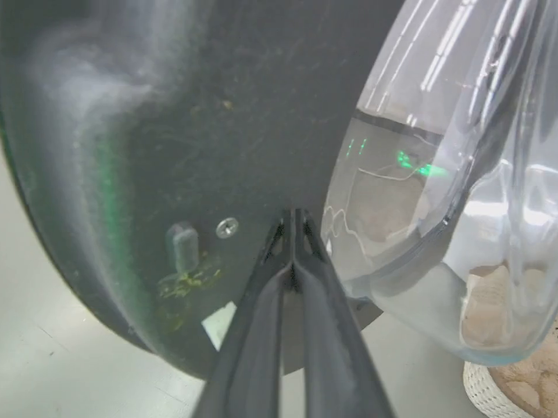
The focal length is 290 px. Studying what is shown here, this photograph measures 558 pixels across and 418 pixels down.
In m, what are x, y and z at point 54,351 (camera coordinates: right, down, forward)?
(-0.486, 0.310, 0.642)

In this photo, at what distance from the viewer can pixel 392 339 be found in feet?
1.831

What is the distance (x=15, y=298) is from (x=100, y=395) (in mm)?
399

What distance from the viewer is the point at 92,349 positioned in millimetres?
637

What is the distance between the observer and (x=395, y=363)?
1.728 ft

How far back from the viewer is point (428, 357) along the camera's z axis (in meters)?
0.523

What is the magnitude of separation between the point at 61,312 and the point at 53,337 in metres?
0.062

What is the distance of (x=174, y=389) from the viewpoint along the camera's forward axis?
554 millimetres

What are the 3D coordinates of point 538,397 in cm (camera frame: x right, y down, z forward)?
(38.2, 28.1, 37.9)

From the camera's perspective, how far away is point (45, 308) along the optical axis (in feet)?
2.377

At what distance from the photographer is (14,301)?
746 mm

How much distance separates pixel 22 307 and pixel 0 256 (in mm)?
221

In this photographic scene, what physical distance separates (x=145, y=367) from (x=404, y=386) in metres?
0.501

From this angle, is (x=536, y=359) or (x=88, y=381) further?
(x=88, y=381)

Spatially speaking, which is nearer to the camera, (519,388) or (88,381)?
(519,388)

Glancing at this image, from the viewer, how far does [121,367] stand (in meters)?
0.600

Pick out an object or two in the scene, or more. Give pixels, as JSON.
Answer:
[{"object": "door", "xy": [164, 116]}, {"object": "glass bowl", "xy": [454, 174]}, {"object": "screw", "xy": [226, 227]}]
